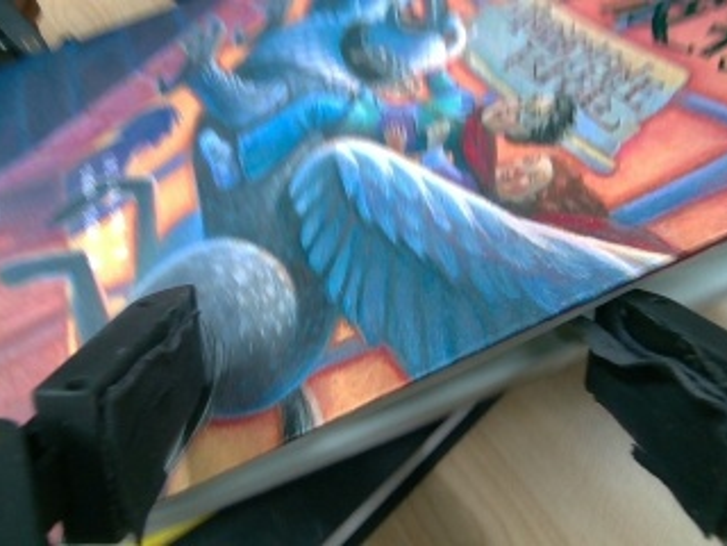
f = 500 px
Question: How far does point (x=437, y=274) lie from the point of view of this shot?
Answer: 114 millimeters

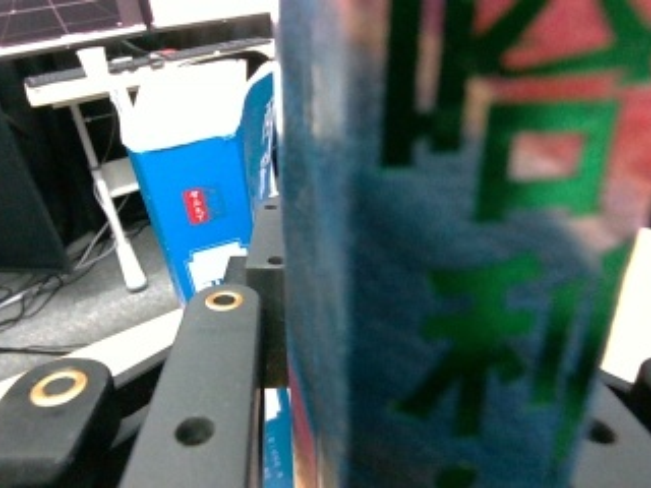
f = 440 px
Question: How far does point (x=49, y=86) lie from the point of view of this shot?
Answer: 1312 millimeters

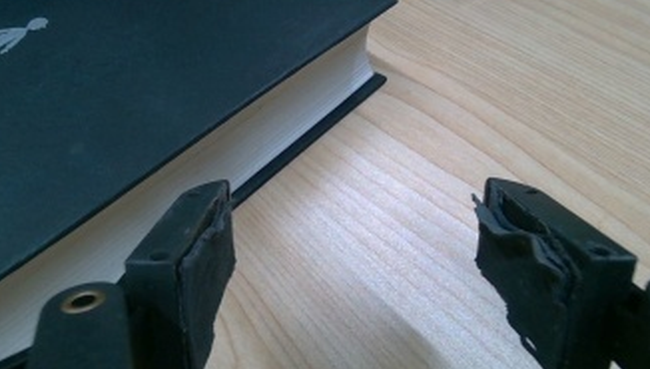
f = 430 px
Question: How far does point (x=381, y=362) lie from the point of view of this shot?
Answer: 118 millimeters

